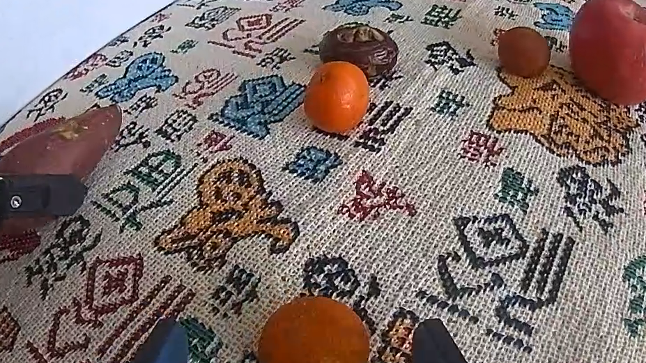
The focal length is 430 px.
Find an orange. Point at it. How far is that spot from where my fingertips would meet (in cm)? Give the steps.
Where the fingertips would meet: pixel (300, 334), depth ≈ 12.9 cm
Orange: pixel (311, 351), depth ≈ 11.1 cm
Forward = object depth − fingertip depth = 11.1 − 12.9 = -1.8 cm
Right of the fingertips ≈ 0.3 cm
Down from the fingertips ≈ 0.0 cm
Total distance = √(forward² + right² + down²) = √((-1.8)² + 0.3² + 0.0²) = 1.8 cm
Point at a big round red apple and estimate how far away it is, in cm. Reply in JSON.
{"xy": [617, 46], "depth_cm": 16.3}
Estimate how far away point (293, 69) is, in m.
0.240
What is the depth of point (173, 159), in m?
0.201
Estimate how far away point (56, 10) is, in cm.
25.7
